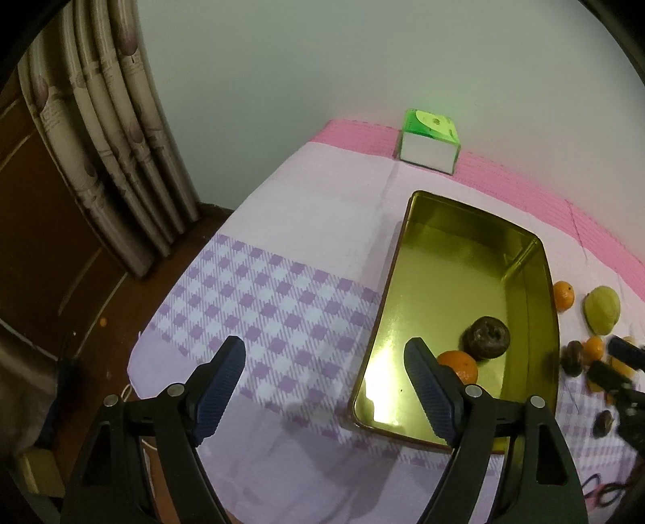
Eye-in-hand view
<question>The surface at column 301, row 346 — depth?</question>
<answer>Somewhere near 20.4cm.</answer>
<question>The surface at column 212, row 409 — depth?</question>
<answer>Somewhere near 7.1cm.</answer>
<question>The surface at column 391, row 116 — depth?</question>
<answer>Somewhere near 42.3cm.</answer>
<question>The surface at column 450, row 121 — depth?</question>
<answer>Somewhere near 35.3cm.</answer>
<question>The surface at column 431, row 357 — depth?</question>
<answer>Somewhere near 9.2cm.</answer>
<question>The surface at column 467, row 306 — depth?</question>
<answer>Somewhere near 21.8cm.</answer>
